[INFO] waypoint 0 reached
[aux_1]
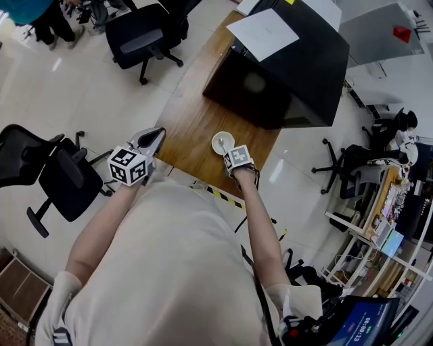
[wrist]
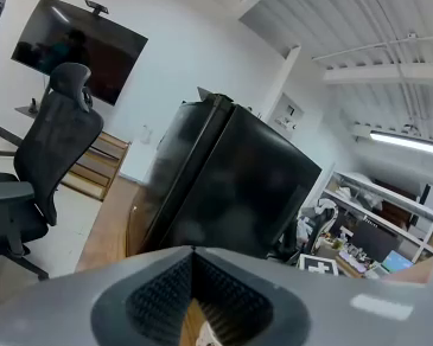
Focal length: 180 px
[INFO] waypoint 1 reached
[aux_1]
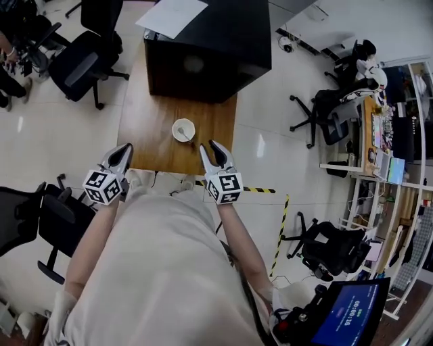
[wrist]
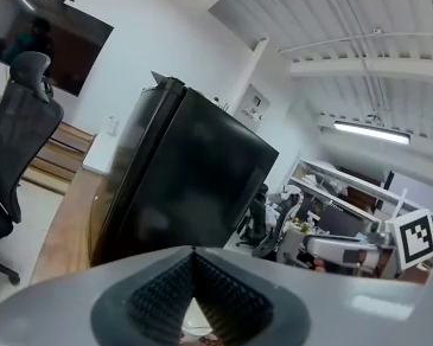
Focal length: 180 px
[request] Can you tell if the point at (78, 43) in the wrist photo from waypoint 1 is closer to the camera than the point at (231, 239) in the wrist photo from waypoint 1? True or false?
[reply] True.
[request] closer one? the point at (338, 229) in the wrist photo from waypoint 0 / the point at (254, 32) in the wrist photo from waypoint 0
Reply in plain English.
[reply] Between the point at (338, 229) in the wrist photo from waypoint 0 and the point at (254, 32) in the wrist photo from waypoint 0, the one that comes first in depth is the point at (254, 32) in the wrist photo from waypoint 0.
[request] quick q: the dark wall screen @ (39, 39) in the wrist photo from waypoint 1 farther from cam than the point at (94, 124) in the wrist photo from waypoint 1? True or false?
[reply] False.
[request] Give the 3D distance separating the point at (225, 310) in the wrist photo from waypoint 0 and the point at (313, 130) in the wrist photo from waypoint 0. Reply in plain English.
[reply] Measured in 3D, the distance from the point at (225, 310) in the wrist photo from waypoint 0 to the point at (313, 130) in the wrist photo from waypoint 0 is 9.3 feet.
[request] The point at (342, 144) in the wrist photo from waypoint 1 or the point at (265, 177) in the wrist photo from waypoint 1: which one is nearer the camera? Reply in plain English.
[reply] Weighing the point at (342, 144) in the wrist photo from waypoint 1 against the point at (265, 177) in the wrist photo from waypoint 1 for camera distance, the nearer is the point at (265, 177) in the wrist photo from waypoint 1.
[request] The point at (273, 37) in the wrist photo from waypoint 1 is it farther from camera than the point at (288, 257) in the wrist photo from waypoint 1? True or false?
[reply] True.
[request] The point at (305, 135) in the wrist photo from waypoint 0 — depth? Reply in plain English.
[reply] In camera coordinates, the point at (305, 135) in the wrist photo from waypoint 0 has a depth of 7.9 feet.
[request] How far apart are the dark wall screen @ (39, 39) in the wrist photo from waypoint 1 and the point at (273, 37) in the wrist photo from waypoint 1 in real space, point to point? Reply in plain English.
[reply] The straight-line distance between the dark wall screen @ (39, 39) in the wrist photo from waypoint 1 and the point at (273, 37) in the wrist photo from waypoint 1 is 8.4 feet.
